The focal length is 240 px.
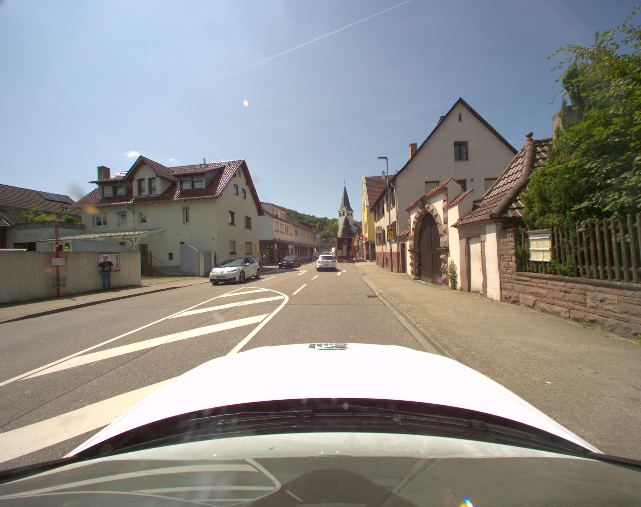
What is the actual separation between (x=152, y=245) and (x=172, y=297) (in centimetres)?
1653

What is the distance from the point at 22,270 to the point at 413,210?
17.4 meters

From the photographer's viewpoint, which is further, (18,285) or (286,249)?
(286,249)

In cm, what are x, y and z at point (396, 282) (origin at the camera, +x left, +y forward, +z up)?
(-368, 1230, -153)

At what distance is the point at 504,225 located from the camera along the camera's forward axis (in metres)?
6.30

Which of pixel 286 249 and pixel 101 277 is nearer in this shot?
pixel 101 277

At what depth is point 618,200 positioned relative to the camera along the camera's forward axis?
375 cm

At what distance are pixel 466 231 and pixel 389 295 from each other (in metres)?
3.28

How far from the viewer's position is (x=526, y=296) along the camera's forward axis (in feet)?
18.0

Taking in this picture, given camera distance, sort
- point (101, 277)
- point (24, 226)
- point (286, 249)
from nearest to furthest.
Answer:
point (101, 277) → point (24, 226) → point (286, 249)

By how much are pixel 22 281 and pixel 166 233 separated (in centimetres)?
1353

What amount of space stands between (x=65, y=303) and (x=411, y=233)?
50.9 feet

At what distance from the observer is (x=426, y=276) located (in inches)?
501

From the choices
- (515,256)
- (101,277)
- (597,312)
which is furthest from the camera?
(101,277)

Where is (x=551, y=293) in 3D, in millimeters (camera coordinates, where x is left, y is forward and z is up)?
(-4564, 4830, -823)

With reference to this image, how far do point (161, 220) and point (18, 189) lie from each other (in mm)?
20109

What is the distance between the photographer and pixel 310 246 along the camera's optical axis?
57.6m

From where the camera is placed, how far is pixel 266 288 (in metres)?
11.0

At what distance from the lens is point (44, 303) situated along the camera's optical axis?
28.7 feet

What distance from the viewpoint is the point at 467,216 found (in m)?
8.06

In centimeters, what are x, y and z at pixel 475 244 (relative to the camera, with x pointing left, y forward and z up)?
(-476, 756, 23)

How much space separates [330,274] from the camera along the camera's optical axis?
17.8m

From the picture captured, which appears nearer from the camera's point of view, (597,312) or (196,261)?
(597,312)
